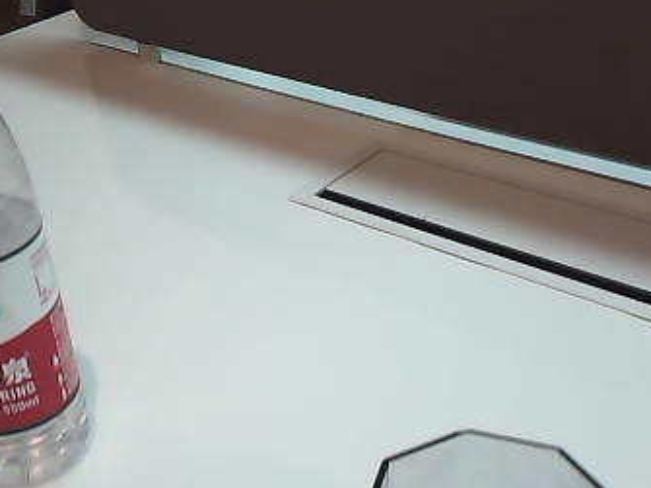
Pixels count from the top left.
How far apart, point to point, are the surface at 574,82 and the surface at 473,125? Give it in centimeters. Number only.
9.4

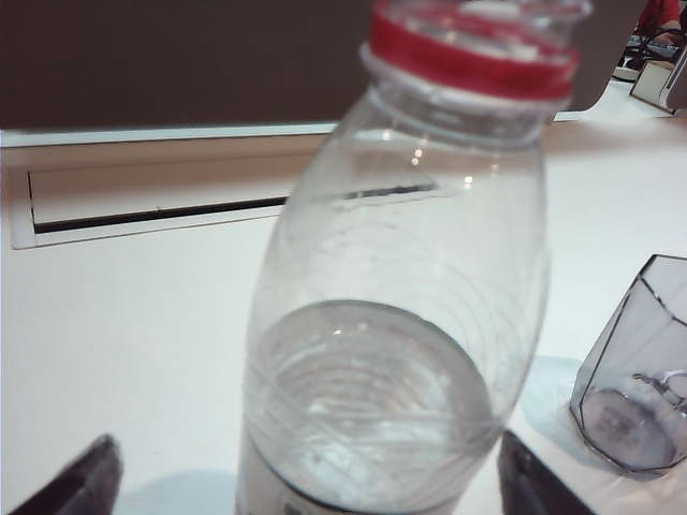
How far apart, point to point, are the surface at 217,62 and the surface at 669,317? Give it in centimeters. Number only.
42.9

